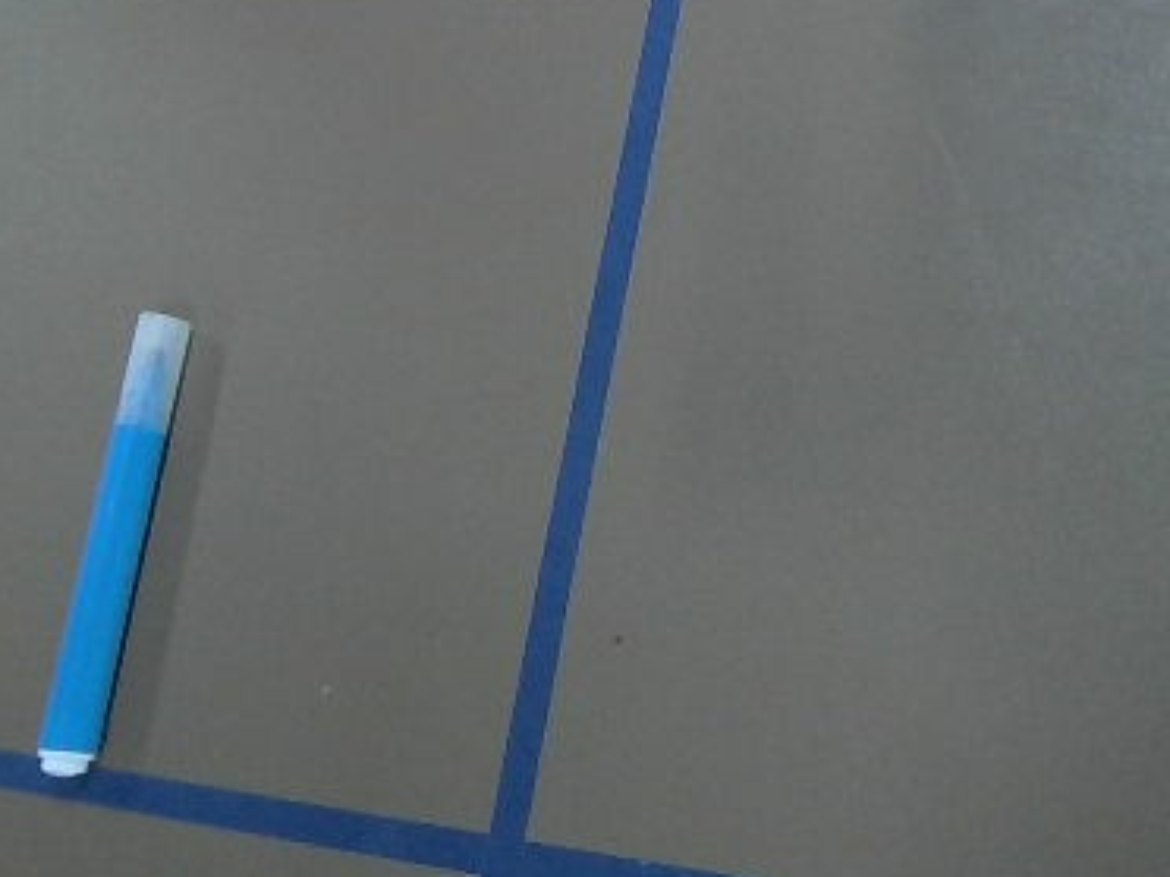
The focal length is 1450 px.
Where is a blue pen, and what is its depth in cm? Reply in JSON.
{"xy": [95, 633], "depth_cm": 41.1}
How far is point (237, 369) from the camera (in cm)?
44.3
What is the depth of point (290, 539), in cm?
41.8
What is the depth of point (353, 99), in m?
0.467
